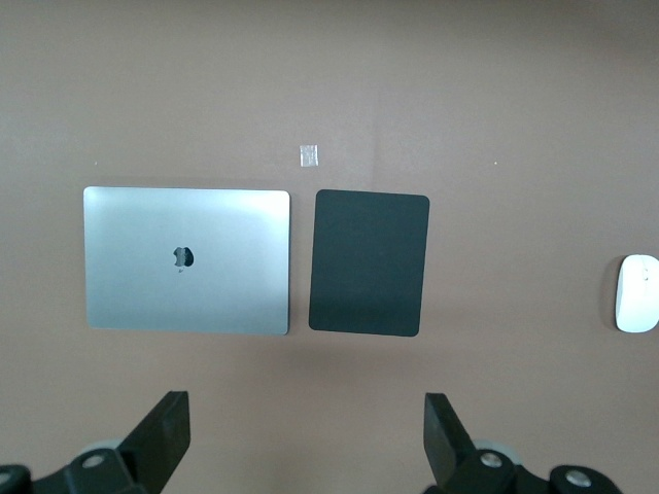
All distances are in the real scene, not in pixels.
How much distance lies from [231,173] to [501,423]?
0.55m

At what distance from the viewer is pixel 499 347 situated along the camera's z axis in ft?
1.92

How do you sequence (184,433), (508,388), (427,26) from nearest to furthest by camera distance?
(184,433), (427,26), (508,388)

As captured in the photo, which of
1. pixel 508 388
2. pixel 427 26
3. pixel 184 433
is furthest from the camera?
pixel 508 388

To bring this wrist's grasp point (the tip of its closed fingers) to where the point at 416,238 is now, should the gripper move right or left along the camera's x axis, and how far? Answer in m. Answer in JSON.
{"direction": "right", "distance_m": 0.130}

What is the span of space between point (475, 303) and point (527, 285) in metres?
0.08

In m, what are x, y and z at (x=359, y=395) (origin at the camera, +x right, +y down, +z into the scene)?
(0.041, 0.218, 0.600)

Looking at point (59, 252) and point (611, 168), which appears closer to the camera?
point (611, 168)

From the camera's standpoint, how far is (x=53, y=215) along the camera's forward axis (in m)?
0.59

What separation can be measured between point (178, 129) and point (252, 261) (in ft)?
0.72

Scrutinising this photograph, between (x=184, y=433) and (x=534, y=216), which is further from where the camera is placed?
(x=534, y=216)

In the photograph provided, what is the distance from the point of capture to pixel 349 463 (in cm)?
61.2

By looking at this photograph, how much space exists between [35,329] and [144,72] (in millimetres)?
424

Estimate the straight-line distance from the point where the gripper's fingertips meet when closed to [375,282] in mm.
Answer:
424

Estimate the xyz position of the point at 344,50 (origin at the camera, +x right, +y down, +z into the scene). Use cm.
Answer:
(1.6, -27.9, 55.2)

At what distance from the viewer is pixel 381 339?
0.59 m

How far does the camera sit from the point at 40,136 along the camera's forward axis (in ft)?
1.90

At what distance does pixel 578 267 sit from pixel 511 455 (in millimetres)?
301

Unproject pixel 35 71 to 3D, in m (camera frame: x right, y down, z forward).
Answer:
(-0.429, -0.260, 0.572)

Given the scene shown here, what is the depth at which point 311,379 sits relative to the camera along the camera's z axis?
60.0cm

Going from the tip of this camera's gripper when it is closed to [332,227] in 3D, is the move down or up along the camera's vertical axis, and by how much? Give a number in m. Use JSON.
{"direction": "up", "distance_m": 0.096}

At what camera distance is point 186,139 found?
0.57 metres

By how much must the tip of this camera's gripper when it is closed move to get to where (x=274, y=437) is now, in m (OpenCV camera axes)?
(-0.080, 0.225, 0.448)

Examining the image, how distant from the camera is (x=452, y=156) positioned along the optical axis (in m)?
0.56

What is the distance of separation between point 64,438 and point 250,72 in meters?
0.63

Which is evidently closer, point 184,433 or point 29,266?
point 184,433

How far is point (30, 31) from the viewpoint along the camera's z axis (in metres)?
0.57
